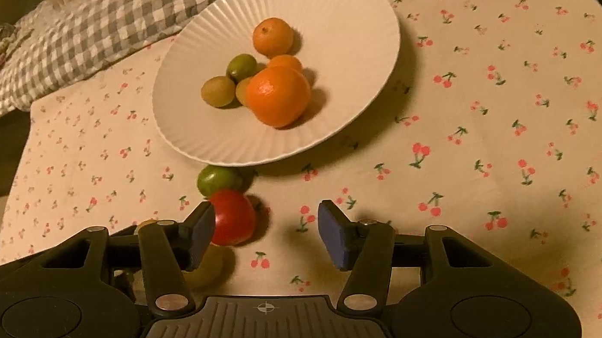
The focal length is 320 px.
Hey, how wide's the large orange seen at (279,93)? Use a full sentence.
=> The real width of the large orange seen at (279,93) is roughly 0.041 metres.
For this image, determine the depth of the large orange seen at (279,93). Use a full sentence.
=> The large orange seen at (279,93) lies at roughly 0.201 metres from the camera.
Which sits closer to the camera, the red tomato or the white ribbed plate, in this frame? Use a full sentence.
=> The nearer to the camera, of the red tomato and the white ribbed plate, is the red tomato.
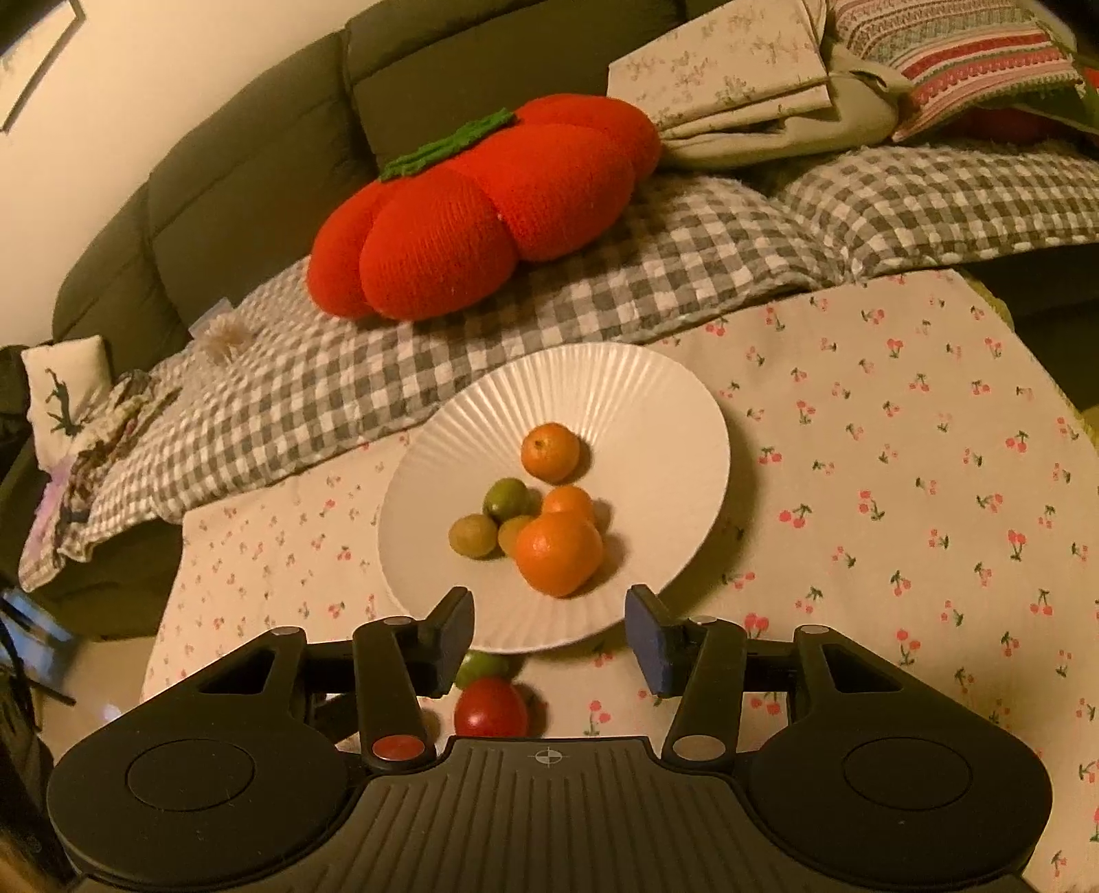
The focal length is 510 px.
Hey, how wide's the green fruit seen at (471,534)? Use a full sentence.
=> The real width of the green fruit seen at (471,534) is roughly 0.028 metres.
For this image, determine the depth of the green fruit seen at (471,534). Use a full sentence.
=> The green fruit seen at (471,534) lies at roughly 0.281 metres from the camera.
Which sits closer to the camera, the red tomato or the white ribbed plate, in this frame? Use a full sentence.
=> The nearer to the camera, of the red tomato and the white ribbed plate, is the red tomato.
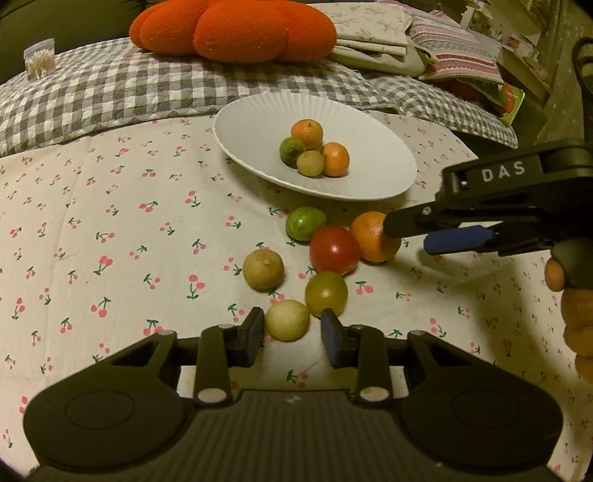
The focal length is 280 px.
For this image, determine the depth of the green fruit seen at (305,220). Use a full sentence.
=> The green fruit seen at (305,220) lies at roughly 0.204 metres from the camera.
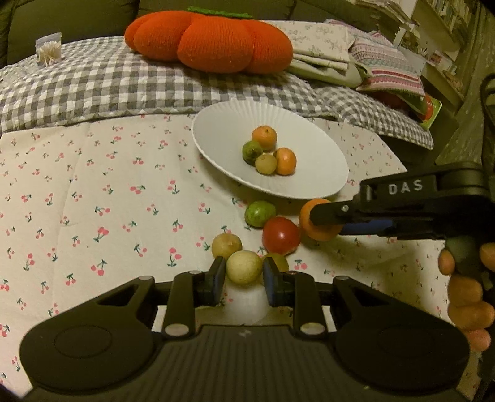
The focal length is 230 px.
For this image, determine the depth of the white ribbed plate. Use a full sentence.
=> The white ribbed plate lies at roughly 0.302 metres from the camera.
